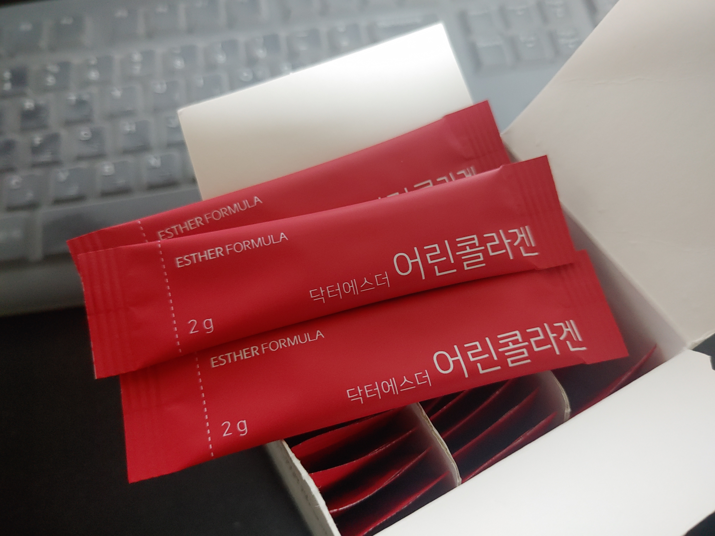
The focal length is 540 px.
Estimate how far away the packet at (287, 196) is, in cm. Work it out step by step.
Edges: (72, 255), (492, 114)
Real size ~ 10.4 cm
Apparent size = sqrt((492 - 72)**2 + (255 - 114)**2) = 443 px
Distance = focal length * real size / apparent size = 540 * 10.4 / 443 = 12.7 cm
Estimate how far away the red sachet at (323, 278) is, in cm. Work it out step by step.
Edges: (87, 319), (564, 218)
Real size ~ 10.3 cm
Apparent size = sqrt((564 - 87)**2 + (319 - 218)**2) = 488 px
Distance = focal length * real size / apparent size = 540 * 10.3 / 488 = 11.4 cm
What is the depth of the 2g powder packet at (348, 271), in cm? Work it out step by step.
Edges: (88, 318), (564, 218)
Real size ~ 10.3 cm
Apparent size = sqrt((564 - 88)**2 + (318 - 218)**2) = 486 px
Distance = focal length * real size / apparent size = 540 * 10.3 / 486 = 11.4 cm
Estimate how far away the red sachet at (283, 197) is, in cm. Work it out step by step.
Edges: (72, 255), (491, 116)
Real size ~ 10.4 cm
Apparent size = sqrt((491 - 72)**2 + (255 - 116)**2) = 441 px
Distance = focal length * real size / apparent size = 540 * 10.4 / 441 = 12.7 cm
